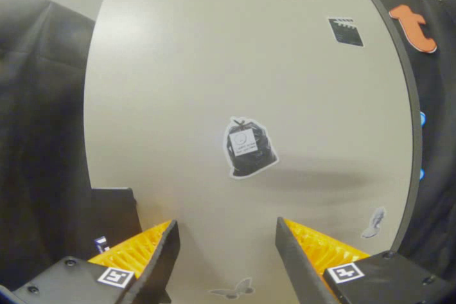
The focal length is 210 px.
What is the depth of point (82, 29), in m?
0.646
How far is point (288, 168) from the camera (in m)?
0.153
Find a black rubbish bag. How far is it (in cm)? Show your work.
Pixel: (252, 155)
Opposite edges: (228, 153), (268, 136)
Size in pixels = √((268 - 228)² + (153 - 136)²) = 43 px
Actual size ≈ 3.3 cm
Distance from the camera = focal length · actual size / size in pixels = 210 · 3.3 / 43 = 16.1 cm
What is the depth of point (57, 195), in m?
0.547
